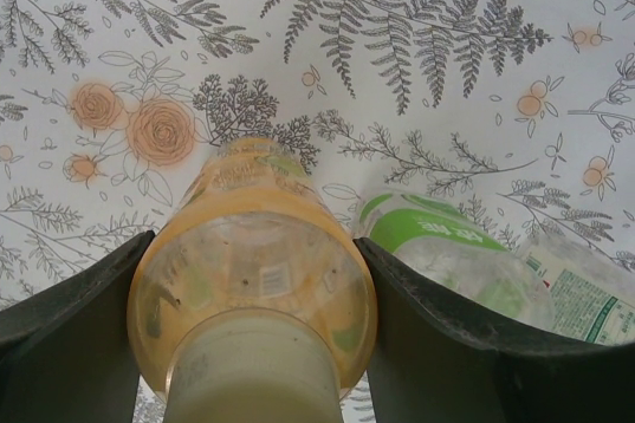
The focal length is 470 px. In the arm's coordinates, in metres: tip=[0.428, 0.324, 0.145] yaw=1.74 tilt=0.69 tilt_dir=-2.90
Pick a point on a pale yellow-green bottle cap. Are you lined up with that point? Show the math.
Pale yellow-green bottle cap: pixel (254, 405)
Where the gripper would land if lowered vertically: (253, 243)
Error right in the image ≈ 0.006 m
Error up in the image ≈ -0.008 m
Image right, in the arm's axes = (cos(yaw), sin(yaw)) = (cos(1.74), sin(1.74)) = (-0.168, 0.986)
Image up, in the arm's axes = (-sin(yaw), cos(yaw)) = (-0.986, -0.168)
Move = error right × image right + error up × image up = 0.006 × (-0.168, 0.986) + (-0.008) × (-0.986, -0.168) = (0.007, 0.007) m
New position = tip + move = (0.428, 0.324) + (0.007, 0.007) = (0.435, 0.331) m
Distance to move = √(0.007² + 0.007²) = 0.010 m
Lined up (within 0.02 m)? 0.010 < 0.02, so yes
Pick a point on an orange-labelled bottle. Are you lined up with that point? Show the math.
Orange-labelled bottle: pixel (251, 280)
Where the gripper would land if lowered vertically: (253, 243)
Error right in the image ≈ 0.003 m
Error up in the image ≈ 0.004 m
Image right, in the arm's axes = (cos(yaw), sin(yaw)) = (cos(1.74), sin(1.74)) = (-0.168, 0.986)
Image up, in the arm's axes = (-sin(yaw), cos(yaw)) = (-0.986, -0.168)
Move = error right × image right + error up × image up = 0.003 × (-0.168, 0.986) + 0.004 × (-0.986, -0.168) = (-0.004, 0.002) m
New position = tip + move = (0.428, 0.324) + (-0.004, 0.002) = (0.424, 0.326) m
Distance to move = √((-0.004)² + 0.002²) = 0.004 m
Lined up (within 0.02 m)? 0.004 < 0.02, so yes
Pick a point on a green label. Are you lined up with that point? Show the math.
Green label: pixel (410, 226)
Where the gripper would land if lowered vertically: (253, 243)
Error right in the image ≈ 0.063 m
Error up in the image ≈ -0.007 m (measured parallel to the ground, though from here the point appears above the landing spot)
Image right, in the arm's axes = (cos(yaw), sin(yaw)) = (cos(1.74), sin(1.74)) = (-0.168, 0.986)
Image up, in the arm's axes = (-sin(yaw), cos(yaw)) = (-0.986, -0.168)
Move = error right × image right + error up × image up = 0.063 × (-0.168, 0.986) + (-0.007) × (-0.986, -0.168) = (-0.004, 0.063) m
New position = tip + move = (0.428, 0.324) + (-0.004, 0.063) = (0.424, 0.387) m
Distance to move = √((-0.004)² + 0.063²) = 0.063 m
Lined up (within 0.02 m)? 0.063 ≥ 0.02, so no
